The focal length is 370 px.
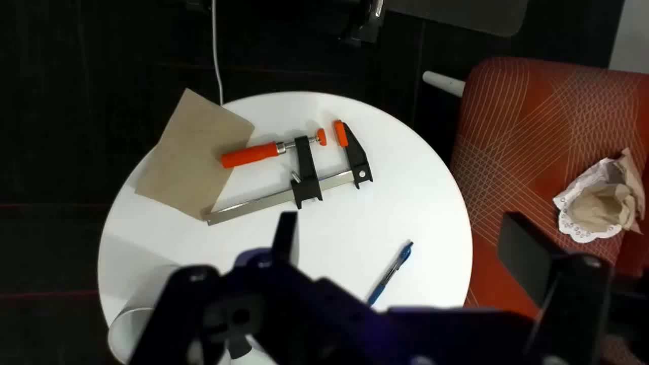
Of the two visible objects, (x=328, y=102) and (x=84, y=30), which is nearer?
(x=328, y=102)

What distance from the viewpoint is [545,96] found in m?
0.865

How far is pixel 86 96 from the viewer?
3.734 feet

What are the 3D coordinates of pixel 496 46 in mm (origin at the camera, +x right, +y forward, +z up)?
(596, 1317, 487)

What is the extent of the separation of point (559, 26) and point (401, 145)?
1.165 metres

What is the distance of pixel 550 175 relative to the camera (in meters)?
0.914

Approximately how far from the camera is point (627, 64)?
1348 mm

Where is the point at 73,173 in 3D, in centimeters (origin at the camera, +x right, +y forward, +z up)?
(-81.5, 119.4, 3.5)

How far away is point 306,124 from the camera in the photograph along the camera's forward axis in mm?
541

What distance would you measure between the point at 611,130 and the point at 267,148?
86.9 centimetres

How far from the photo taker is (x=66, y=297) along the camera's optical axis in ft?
4.297

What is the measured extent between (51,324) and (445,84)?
62.41 inches

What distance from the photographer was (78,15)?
42.59 inches

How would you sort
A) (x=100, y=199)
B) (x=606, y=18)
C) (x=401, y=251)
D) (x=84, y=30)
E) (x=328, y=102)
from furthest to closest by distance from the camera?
(x=606, y=18), (x=100, y=199), (x=84, y=30), (x=401, y=251), (x=328, y=102)

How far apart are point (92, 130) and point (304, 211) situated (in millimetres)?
935

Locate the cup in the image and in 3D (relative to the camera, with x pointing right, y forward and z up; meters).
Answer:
[127, 331], at (-0.269, 0.501, -0.199)

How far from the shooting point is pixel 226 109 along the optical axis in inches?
20.32

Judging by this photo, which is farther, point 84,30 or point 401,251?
point 84,30
